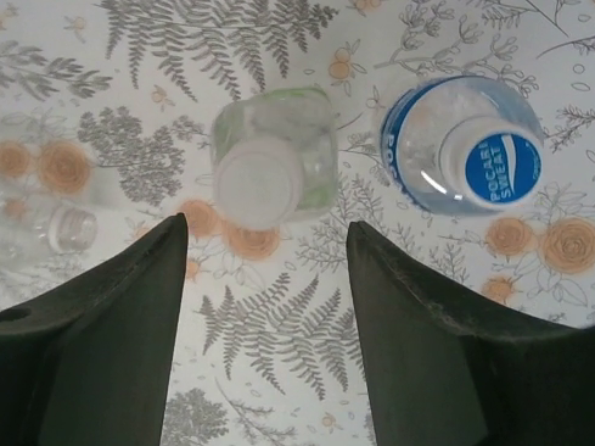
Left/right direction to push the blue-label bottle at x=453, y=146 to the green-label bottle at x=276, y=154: left.
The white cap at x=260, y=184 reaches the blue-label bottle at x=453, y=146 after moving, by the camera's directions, 69 millimeters to the right, 13 millimeters up and 2 millimeters forward.
